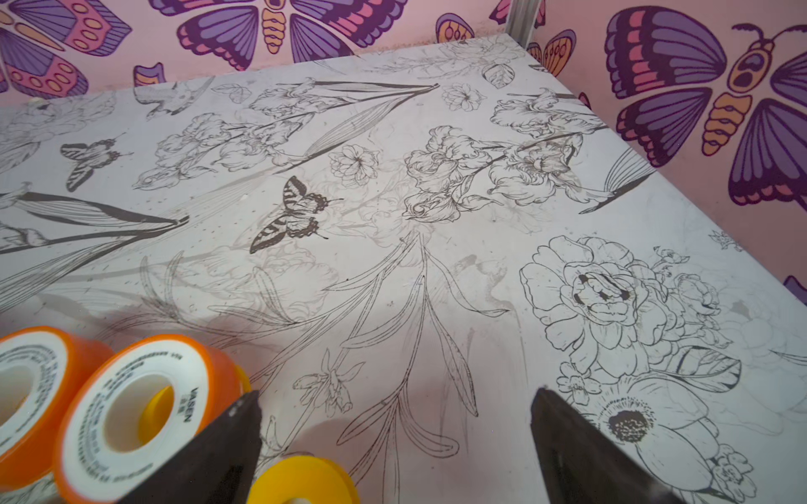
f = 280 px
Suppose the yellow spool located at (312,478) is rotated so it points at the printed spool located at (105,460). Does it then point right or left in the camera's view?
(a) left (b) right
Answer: (a) left
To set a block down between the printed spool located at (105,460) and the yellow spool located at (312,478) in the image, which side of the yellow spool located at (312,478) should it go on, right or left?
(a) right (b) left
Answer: (b) left
